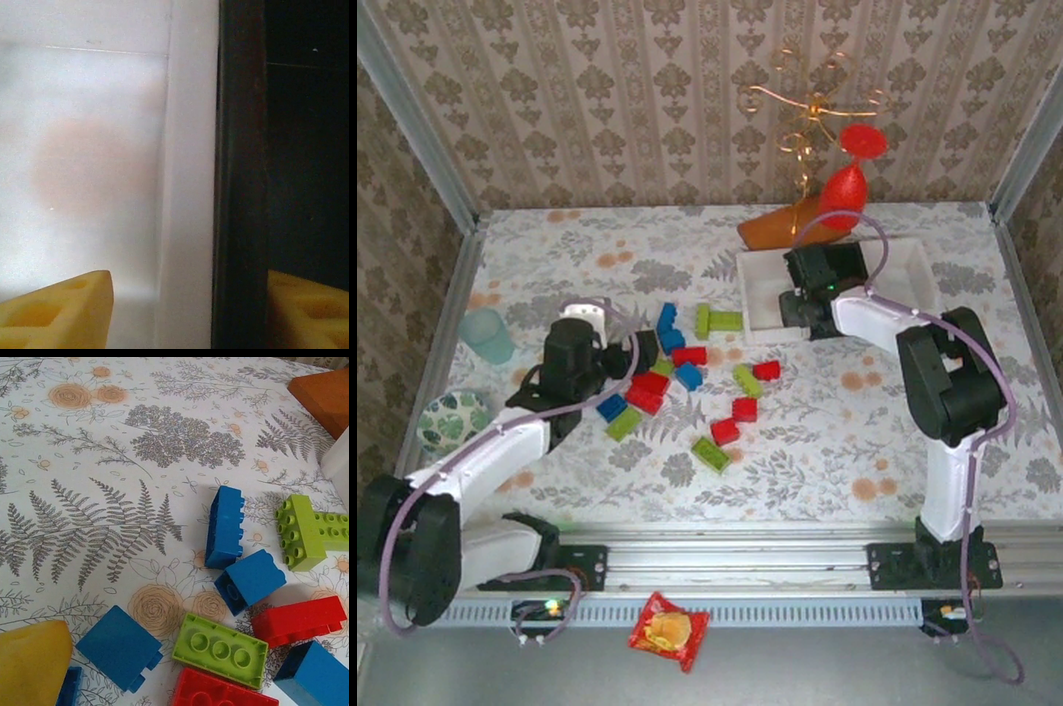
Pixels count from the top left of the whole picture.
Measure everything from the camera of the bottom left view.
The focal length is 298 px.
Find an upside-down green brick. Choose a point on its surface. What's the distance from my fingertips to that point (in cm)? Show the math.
Where the fingertips would meet: at (217, 632), depth ~ 9.4 cm
Upside-down green brick: at (219, 649), depth ~ 20.7 cm
Ahead = object depth - fingertip depth = 20.7 - 9.4 = 11.3 cm
Right of the fingertips ~ 0.4 cm
Down from the fingertips ~ 5.4 cm
Straight-line distance = sqrt(ahead**2 + right**2 + down**2) = sqrt(11.3**2 + 0.4**2 + 5.4**2) = 12.5 cm
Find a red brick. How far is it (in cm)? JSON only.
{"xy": [299, 620], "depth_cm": 21.0}
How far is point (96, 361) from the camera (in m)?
0.345
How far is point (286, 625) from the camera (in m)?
0.205
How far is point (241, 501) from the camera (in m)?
0.255
